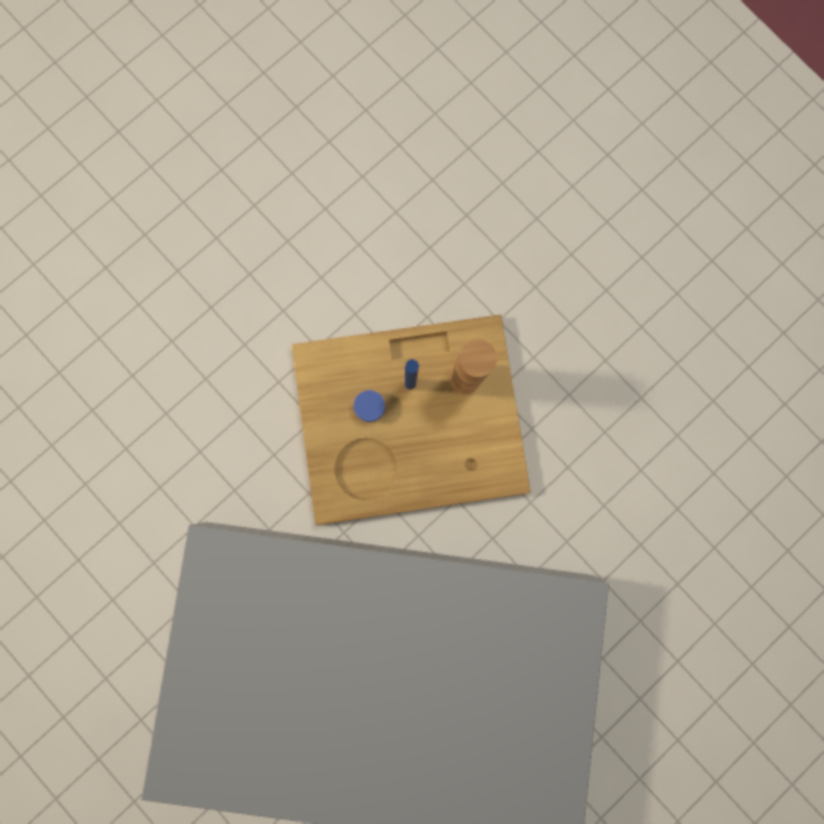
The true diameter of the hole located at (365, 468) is 1.3 in.
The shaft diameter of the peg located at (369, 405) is 0.7 in.
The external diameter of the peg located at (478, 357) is 0.7 in.
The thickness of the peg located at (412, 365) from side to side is 0.3 in.
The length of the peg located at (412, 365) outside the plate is 2.3 in.
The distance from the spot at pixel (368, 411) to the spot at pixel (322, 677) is 5.4 in.
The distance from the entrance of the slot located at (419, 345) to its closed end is 0.2 in.
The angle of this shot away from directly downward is 6°.
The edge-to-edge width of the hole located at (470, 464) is 0.3 in.
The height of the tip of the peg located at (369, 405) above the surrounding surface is 0.3 in.
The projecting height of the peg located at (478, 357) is 2.4 in.
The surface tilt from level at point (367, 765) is 0°.
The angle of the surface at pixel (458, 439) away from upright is 90°.
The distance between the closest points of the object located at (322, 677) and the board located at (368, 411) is 0.3 in.
